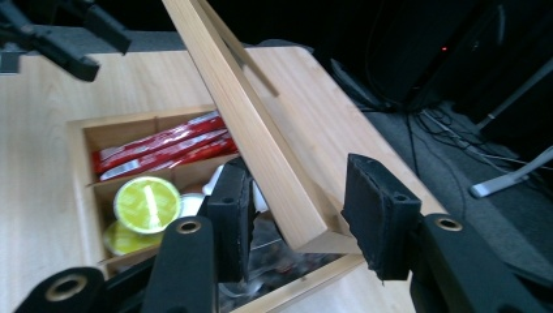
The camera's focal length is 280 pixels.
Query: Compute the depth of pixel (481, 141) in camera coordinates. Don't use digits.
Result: six feet
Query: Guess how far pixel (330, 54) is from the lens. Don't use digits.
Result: five feet
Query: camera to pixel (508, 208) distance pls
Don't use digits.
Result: five feet
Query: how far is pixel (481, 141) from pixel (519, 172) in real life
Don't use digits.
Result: one foot
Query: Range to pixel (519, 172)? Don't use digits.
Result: five feet
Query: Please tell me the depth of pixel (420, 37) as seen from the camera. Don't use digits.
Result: four feet
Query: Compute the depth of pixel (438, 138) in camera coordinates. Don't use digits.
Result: six feet
